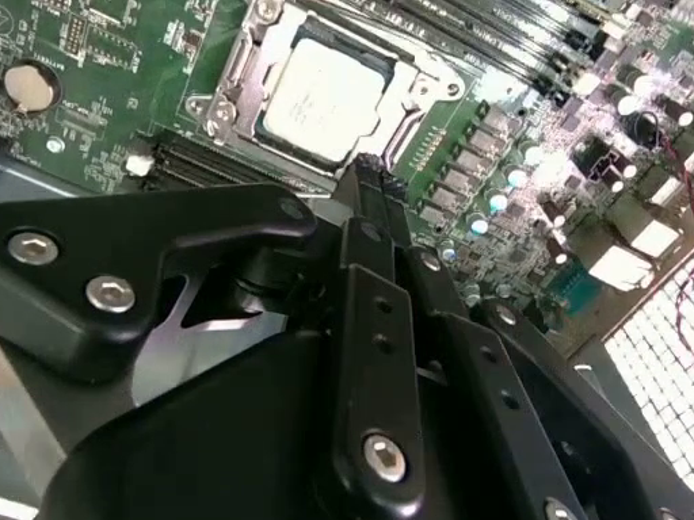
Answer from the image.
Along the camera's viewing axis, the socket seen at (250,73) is 0.212 meters out.
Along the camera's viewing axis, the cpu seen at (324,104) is 0.219 meters out.
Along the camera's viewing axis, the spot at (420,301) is 0.109 meters out.
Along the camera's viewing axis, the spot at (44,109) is 0.223 meters out.
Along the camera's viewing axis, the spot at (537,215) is 0.259 meters out.
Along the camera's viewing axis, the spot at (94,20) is 0.207 meters out.
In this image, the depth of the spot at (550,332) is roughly 0.267 meters.
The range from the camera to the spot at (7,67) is 0.216 meters.
